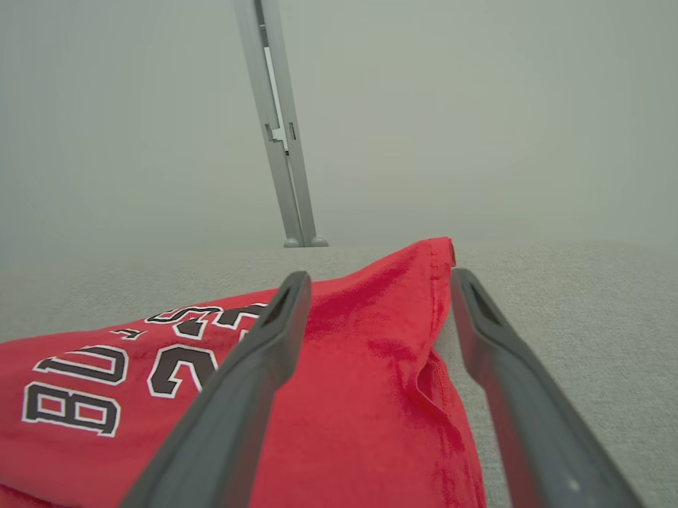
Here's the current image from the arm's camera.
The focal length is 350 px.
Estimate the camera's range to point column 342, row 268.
16.8in

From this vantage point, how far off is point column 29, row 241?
38.6in

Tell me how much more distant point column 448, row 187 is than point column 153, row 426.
19.9in

